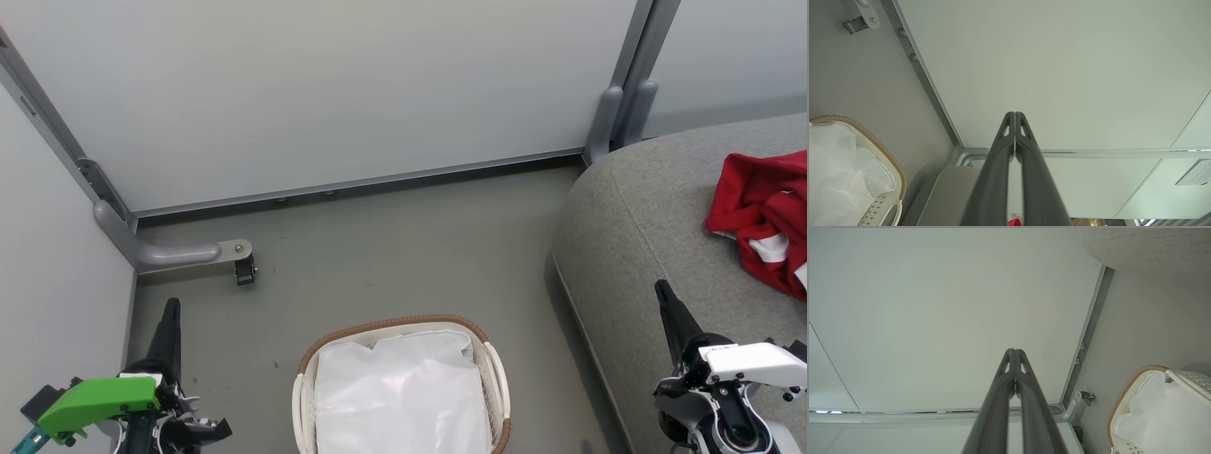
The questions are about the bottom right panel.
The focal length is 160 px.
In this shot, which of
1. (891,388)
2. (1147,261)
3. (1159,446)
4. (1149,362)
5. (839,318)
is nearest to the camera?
(1147,261)

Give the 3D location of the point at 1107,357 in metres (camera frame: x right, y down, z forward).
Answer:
(0.414, 0.070, 0.642)

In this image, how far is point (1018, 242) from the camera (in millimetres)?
519

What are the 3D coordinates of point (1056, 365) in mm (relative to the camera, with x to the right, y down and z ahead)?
(238, 129, 790)

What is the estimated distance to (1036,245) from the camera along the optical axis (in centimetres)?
52.8

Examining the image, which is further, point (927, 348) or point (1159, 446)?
point (927, 348)

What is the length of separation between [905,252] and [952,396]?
0.673 m

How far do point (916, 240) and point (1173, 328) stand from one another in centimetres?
81.3

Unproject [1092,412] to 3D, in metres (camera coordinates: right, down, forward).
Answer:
(0.399, 0.345, 0.735)

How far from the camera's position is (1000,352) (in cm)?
72.0

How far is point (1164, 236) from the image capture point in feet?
0.483

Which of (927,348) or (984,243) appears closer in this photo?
(984,243)

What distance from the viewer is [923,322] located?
0.615 meters

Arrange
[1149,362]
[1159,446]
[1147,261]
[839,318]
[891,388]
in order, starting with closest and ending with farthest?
[1147,261], [1159,446], [1149,362], [839,318], [891,388]

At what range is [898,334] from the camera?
0.624m

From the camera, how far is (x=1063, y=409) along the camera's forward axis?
899mm

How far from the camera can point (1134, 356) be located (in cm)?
52.0

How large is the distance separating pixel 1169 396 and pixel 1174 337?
16.3 cm

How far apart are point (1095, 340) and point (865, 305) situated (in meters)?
0.973

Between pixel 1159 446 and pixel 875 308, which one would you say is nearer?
pixel 1159 446

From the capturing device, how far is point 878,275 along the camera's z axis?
0.518m

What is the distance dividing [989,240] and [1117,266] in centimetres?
40.7

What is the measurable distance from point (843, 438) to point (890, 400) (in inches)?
9.36
